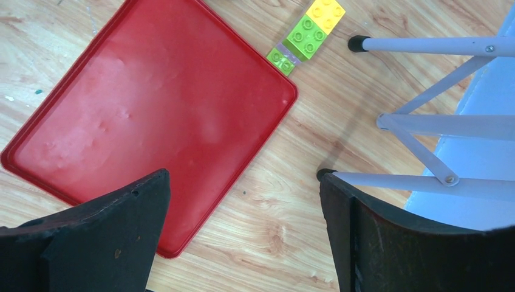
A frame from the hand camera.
Is the target, the green block at 303,42, left or right of where the fingers are? Tell me briefly.
The green block at 303,42? right.
What distance lies between the red lid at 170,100 and the tips of the gripper? Tell me briefly.
Around 17.0 cm to the red lid.
Along the line the hand is pointing, how far ahead of the fingertips does the green block at 303,42 lie? Tell me briefly.
About 16.2 cm along the axis.
